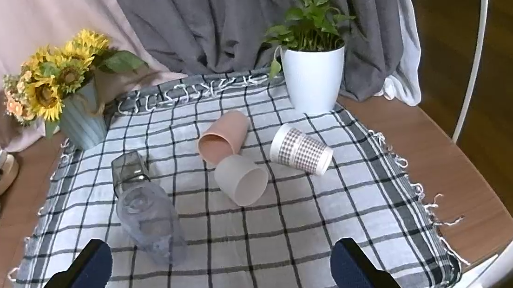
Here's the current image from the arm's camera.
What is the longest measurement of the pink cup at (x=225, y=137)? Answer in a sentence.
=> The length of the pink cup at (x=225, y=137) is about 0.119 meters.
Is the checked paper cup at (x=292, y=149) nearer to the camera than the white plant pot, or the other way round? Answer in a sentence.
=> Between the white plant pot and the checked paper cup at (x=292, y=149), the lens is nearest to the checked paper cup.
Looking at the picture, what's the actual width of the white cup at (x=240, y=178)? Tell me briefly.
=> The white cup at (x=240, y=178) is approximately 0.083 meters in width.
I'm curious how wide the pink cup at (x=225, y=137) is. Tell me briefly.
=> The width of the pink cup at (x=225, y=137) is 0.068 meters.
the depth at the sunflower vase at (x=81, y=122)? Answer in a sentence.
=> Relative to the camera, the sunflower vase at (x=81, y=122) sits at a depth of 0.613 meters.
